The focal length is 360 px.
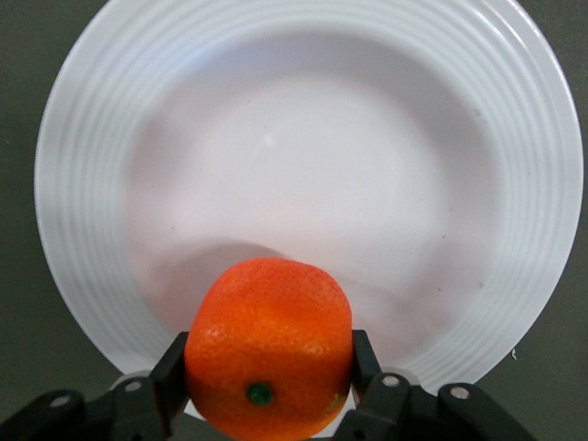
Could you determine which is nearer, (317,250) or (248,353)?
(248,353)

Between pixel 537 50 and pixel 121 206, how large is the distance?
170 mm

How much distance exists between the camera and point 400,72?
142mm

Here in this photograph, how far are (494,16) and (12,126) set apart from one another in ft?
0.652

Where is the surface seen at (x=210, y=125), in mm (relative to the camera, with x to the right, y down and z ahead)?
(-35, -40, 152)

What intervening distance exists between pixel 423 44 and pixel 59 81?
5.20 inches

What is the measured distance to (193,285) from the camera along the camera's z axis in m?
0.173

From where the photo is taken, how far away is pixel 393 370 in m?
0.130

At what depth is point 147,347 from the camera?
16.8 centimetres

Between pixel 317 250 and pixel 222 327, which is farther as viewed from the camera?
pixel 317 250

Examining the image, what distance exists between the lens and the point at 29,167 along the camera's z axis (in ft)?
0.537

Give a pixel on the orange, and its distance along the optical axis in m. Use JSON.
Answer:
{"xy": [267, 348], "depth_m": 0.119}

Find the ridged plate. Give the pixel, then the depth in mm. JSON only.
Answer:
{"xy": [312, 136], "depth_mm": 156}

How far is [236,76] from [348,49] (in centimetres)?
4.5

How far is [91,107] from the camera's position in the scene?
5.29 inches

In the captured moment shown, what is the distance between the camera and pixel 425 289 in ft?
0.557

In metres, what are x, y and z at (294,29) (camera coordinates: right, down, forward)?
(0.000, -0.071, 0.134)

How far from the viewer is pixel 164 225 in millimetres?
161

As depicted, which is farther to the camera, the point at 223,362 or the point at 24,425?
the point at 223,362
